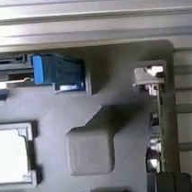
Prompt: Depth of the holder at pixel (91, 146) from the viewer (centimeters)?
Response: Roughly 23 centimeters.

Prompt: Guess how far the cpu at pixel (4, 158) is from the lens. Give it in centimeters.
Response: Roughly 37 centimeters.

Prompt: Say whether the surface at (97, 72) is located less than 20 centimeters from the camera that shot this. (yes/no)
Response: No.

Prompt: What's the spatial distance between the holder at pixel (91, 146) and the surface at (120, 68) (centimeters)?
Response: Roughly 15 centimeters.

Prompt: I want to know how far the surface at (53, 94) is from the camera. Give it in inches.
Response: Roughly 15 inches.

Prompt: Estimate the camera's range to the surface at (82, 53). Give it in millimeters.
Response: Roughly 366 millimeters.

